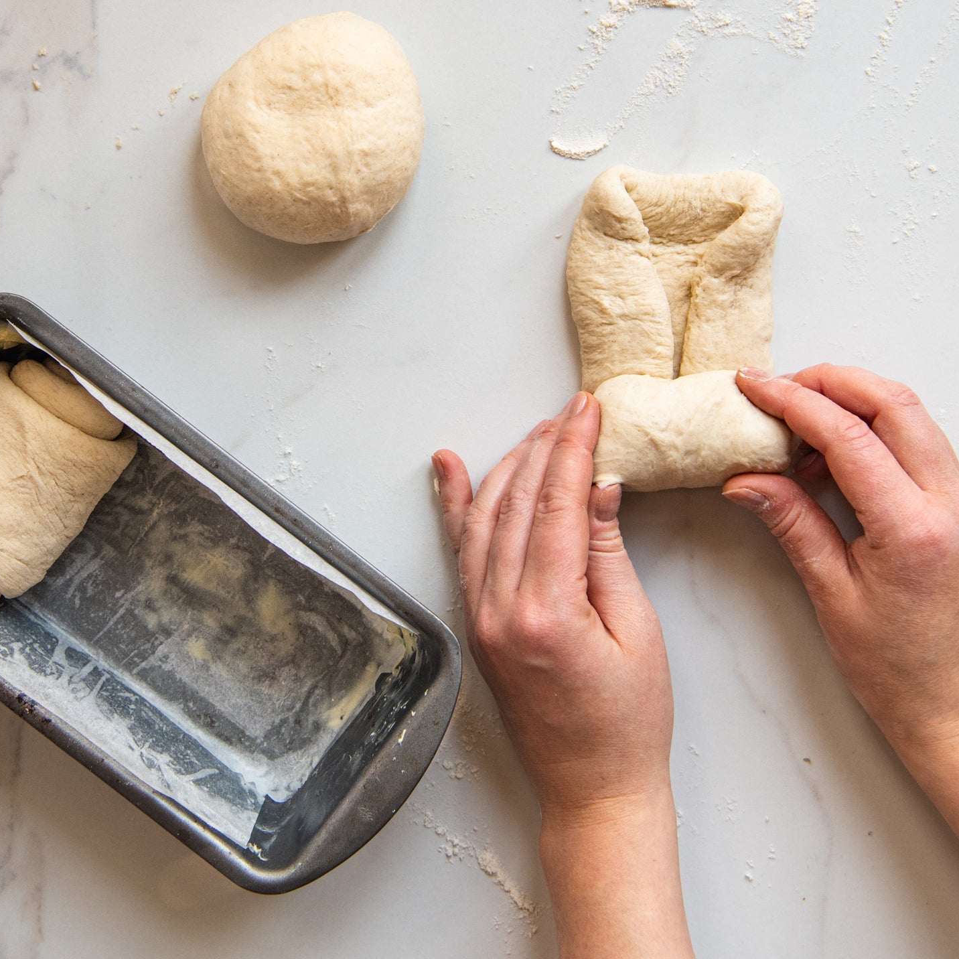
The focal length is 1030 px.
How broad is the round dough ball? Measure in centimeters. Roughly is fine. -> 9 cm.
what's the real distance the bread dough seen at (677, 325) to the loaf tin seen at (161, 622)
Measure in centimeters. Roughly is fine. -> 25 cm.
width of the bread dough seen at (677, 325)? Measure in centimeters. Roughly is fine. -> 8 cm.
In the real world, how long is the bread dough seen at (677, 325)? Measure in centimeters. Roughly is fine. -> 13 cm.
